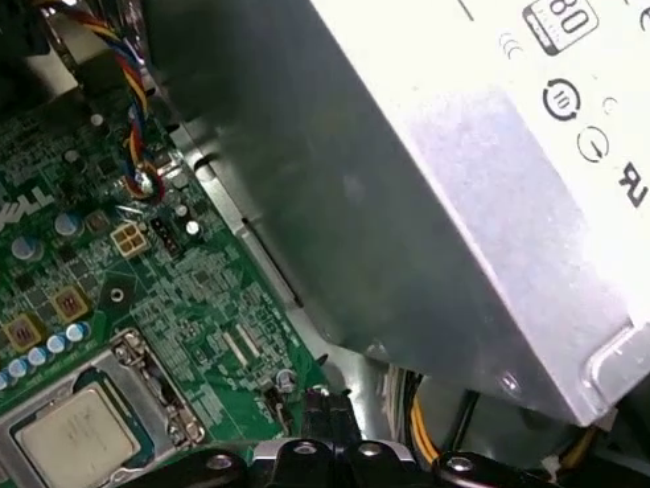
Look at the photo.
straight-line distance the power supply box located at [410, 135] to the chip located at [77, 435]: 6.6in.
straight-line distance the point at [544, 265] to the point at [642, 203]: 0.8in.
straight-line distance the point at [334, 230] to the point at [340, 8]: 2.3in.
